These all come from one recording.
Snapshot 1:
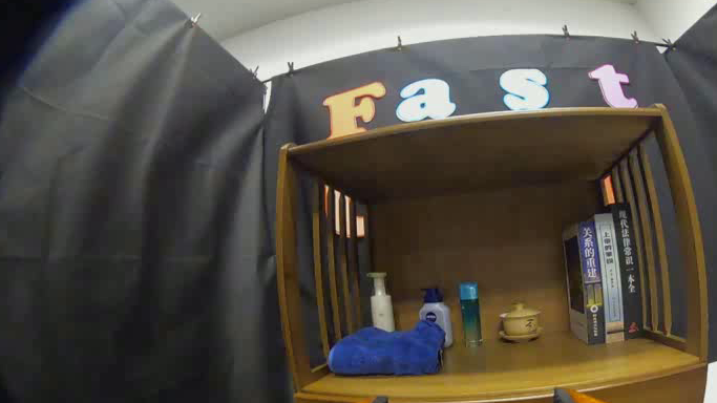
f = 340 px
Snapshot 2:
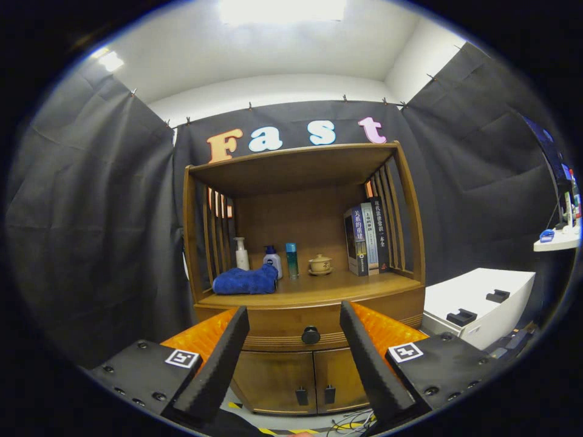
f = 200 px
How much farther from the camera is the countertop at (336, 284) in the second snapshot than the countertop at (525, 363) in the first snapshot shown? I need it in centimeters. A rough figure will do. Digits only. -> 12
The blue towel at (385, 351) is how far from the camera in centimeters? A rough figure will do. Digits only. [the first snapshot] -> 46
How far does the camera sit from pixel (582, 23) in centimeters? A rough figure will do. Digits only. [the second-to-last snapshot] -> 130
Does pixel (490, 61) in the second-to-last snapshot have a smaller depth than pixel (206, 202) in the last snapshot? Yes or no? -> No.
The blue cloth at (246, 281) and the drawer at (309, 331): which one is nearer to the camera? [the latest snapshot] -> drawer
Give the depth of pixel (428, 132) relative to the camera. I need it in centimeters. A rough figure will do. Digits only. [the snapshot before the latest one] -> 47
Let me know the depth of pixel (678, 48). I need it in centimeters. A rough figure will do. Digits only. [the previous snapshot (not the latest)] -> 98
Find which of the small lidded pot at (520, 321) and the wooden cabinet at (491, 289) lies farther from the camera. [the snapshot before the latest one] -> wooden cabinet
